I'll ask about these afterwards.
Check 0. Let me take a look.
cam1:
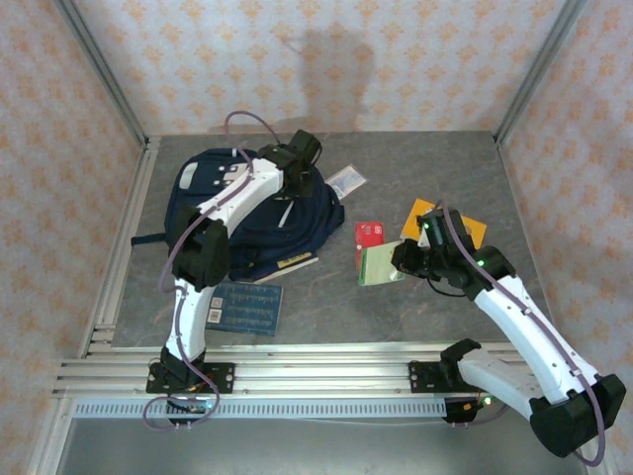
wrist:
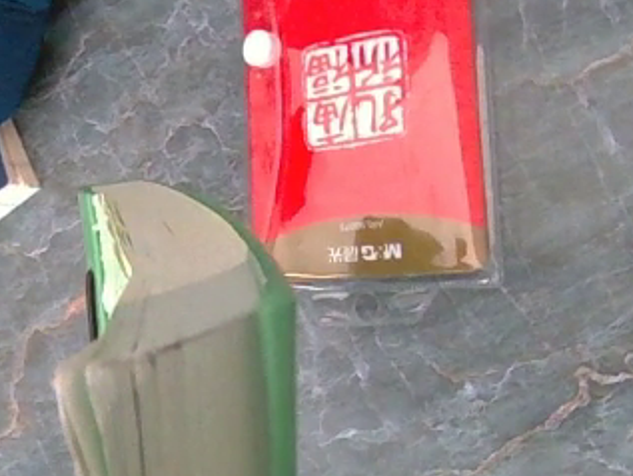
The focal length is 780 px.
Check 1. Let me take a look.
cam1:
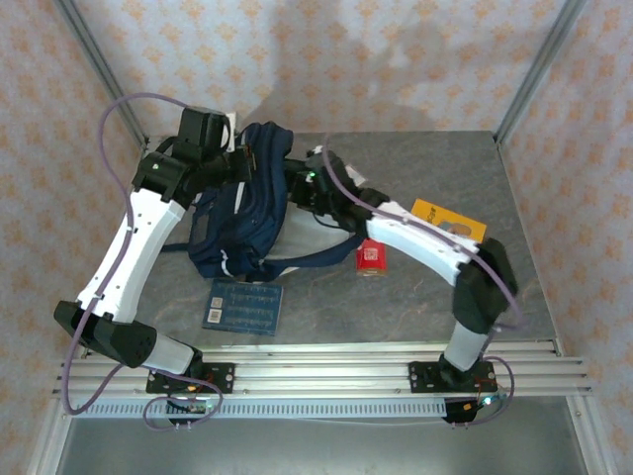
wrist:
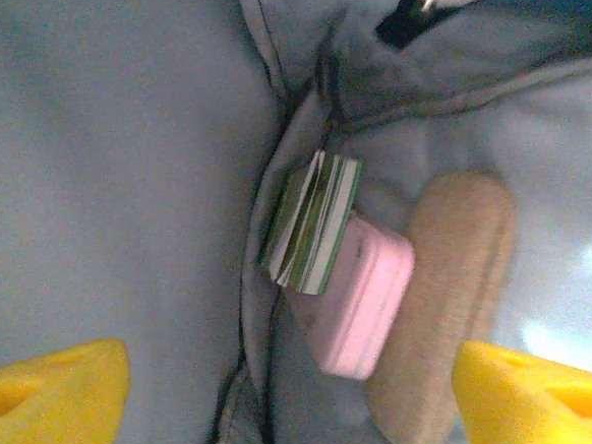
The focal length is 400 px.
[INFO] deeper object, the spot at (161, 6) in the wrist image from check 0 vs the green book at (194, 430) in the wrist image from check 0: the spot at (161, 6) in the wrist image from check 0
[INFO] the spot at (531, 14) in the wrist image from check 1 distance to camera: 22 centimetres
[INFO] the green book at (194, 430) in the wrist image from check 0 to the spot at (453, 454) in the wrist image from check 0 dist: 21 centimetres
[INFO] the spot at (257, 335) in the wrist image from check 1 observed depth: 33 centimetres
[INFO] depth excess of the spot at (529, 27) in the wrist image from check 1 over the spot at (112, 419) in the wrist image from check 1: 13 centimetres
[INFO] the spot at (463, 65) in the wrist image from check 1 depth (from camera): 24 centimetres
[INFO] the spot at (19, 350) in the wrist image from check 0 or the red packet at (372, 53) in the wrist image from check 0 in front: the red packet at (372, 53) in the wrist image from check 0
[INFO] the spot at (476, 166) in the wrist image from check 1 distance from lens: 22 centimetres
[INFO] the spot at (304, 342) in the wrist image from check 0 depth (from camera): 27 centimetres
